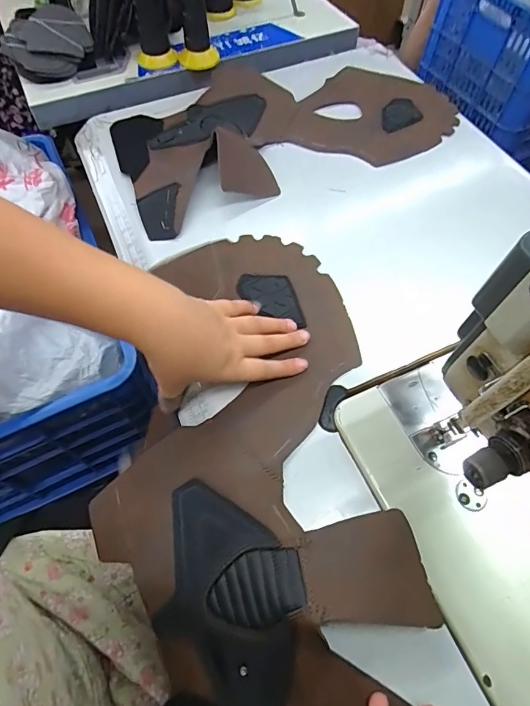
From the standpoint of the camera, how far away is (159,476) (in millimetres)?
375

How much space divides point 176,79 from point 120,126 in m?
0.123

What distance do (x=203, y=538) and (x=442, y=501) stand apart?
0.196 metres

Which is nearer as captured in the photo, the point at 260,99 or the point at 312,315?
the point at 312,315

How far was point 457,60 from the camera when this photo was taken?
1099 mm

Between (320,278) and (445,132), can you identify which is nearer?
(320,278)

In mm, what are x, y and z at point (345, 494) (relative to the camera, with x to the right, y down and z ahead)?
(66, 117, 364)

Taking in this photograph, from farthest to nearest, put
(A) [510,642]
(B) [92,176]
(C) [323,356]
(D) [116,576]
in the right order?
(B) [92,176] > (D) [116,576] > (C) [323,356] > (A) [510,642]

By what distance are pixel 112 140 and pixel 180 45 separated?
22.0 centimetres

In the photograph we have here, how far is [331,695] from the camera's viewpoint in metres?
0.296

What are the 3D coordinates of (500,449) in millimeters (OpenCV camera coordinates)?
(138, 56, 257)

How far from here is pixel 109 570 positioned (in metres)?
0.459

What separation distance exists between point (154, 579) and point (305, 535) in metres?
0.123

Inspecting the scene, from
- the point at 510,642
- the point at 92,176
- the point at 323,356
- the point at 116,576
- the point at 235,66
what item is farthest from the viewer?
the point at 235,66

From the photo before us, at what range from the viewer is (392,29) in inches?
69.78

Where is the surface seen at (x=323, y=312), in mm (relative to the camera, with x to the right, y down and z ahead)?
(60, -42, 441)

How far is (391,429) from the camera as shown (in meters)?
0.386

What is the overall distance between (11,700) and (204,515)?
151 mm

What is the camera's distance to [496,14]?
0.998 m

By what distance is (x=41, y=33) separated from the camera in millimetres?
576

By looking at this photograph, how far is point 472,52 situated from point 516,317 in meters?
1.218

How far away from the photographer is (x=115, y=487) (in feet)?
1.240

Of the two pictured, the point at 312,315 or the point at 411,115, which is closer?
the point at 312,315
